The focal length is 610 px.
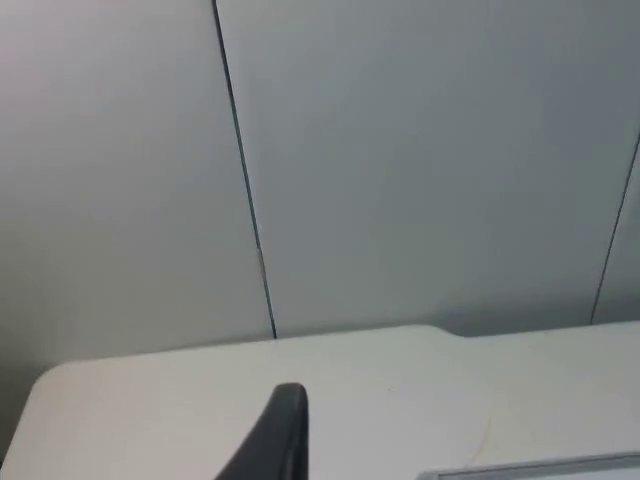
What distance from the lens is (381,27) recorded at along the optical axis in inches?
21.56

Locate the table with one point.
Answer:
(151, 401)

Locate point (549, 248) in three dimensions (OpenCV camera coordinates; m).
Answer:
(0.265, -0.003, 0.724)

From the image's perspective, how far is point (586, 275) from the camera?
754mm

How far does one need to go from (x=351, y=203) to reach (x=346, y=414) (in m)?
0.232

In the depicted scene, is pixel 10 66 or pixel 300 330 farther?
pixel 300 330

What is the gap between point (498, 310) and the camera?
0.781 metres

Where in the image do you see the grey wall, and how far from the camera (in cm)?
[420, 161], 64.0 cm

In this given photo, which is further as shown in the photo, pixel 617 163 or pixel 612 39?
pixel 617 163

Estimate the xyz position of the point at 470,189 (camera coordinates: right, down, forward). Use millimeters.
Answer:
(159, -67, 666)

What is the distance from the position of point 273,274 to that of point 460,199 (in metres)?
0.231

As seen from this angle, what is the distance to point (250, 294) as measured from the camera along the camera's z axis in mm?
739

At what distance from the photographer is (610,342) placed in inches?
28.70

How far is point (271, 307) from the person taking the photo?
2.479ft

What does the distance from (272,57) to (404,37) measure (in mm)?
120

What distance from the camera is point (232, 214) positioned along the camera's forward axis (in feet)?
2.181

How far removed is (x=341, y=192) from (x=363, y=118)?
0.088 m

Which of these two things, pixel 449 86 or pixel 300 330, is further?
pixel 300 330

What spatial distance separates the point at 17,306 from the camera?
0.721 metres
